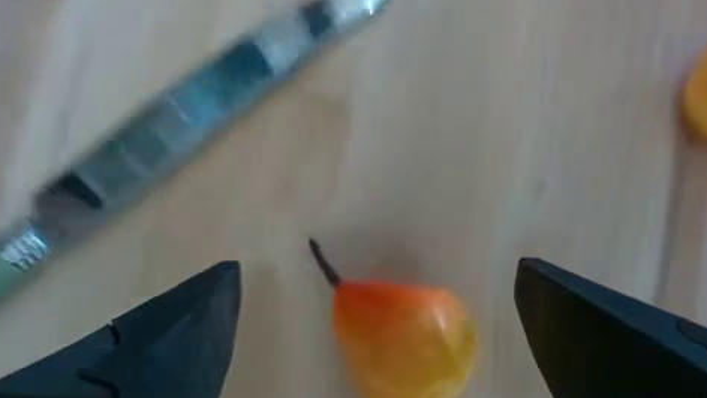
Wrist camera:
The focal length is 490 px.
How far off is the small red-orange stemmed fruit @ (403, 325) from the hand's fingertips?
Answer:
Approx. 1.0 cm
